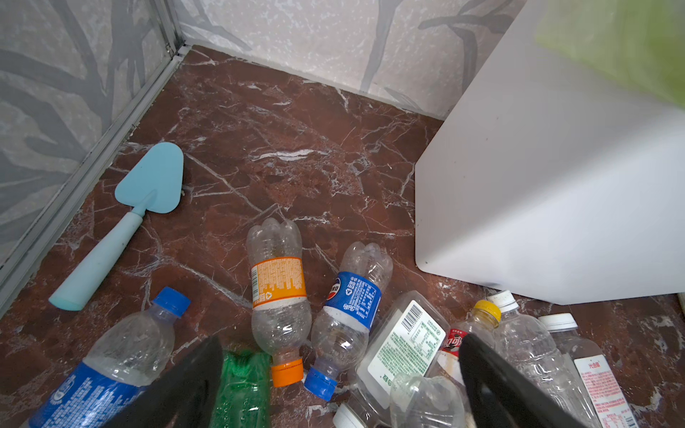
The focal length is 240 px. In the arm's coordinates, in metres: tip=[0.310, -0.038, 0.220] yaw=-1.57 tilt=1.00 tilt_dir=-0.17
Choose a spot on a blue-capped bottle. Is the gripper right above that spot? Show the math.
Blue-capped bottle: pixel (343, 321)
Spot straight below the gripper: (296, 357)
Error right in the image: about 0.045 m
Error up in the image: about 0.029 m
Image right, in the arm's axes = (cos(yaw), sin(yaw)) = (cos(-1.57), sin(-1.57)) = (0.001, -1.000)
Image up, in the arm's axes = (-sin(yaw), cos(yaw)) = (1.000, 0.001)
Move = error right * image right + error up * image up = 0.045 * (0.001, -1.000) + 0.029 * (1.000, 0.001) = (0.029, -0.045) m
Goal = tip + move = (0.310, -0.038) + (0.029, -0.045) = (0.339, -0.083) m
Length of the move = sqrt(0.029^2 + (-0.045)^2) = 0.054 m
Lined up (within 0.02 m)? 0.054 >= 0.02, so no
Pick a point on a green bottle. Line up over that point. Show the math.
Green bottle: pixel (243, 394)
Spot straight below the gripper: (296, 357)
Error right in the image: about -0.044 m
Error up in the image: about -0.026 m
Image right, in the arm's axes = (cos(yaw), sin(yaw)) = (cos(-1.57), sin(-1.57)) = (0.001, -1.000)
Image up, in the arm's axes = (-sin(yaw), cos(yaw)) = (1.000, 0.001)
Move = error right * image right + error up * image up = -0.044 * (0.001, -1.000) + (-0.026) * (1.000, 0.001) = (-0.026, 0.044) m
Goal = tip + move = (0.310, -0.038) + (-0.026, 0.044) = (0.284, 0.006) m
Length of the move = sqrt((-0.026)^2 + 0.044^2) = 0.051 m
Lined up already (within 0.02 m)? 0.051 >= 0.02, so no
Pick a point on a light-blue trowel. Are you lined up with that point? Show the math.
Light-blue trowel: pixel (148, 189)
Spot straight below the gripper: (296, 357)
Error right in the image: about -0.196 m
Error up in the image: about 0.175 m
Image right, in the arm's axes = (cos(yaw), sin(yaw)) = (cos(-1.57), sin(-1.57)) = (0.001, -1.000)
Image up, in the arm's axes = (-sin(yaw), cos(yaw)) = (1.000, 0.001)
Move = error right * image right + error up * image up = -0.196 * (0.001, -1.000) + 0.175 * (1.000, 0.001) = (0.175, 0.196) m
Goal = tip + move = (0.310, -0.038) + (0.175, 0.196) = (0.485, 0.158) m
Length of the move = sqrt(0.175^2 + 0.196^2) = 0.263 m
Lined up (within 0.02 m)? 0.263 >= 0.02, so no
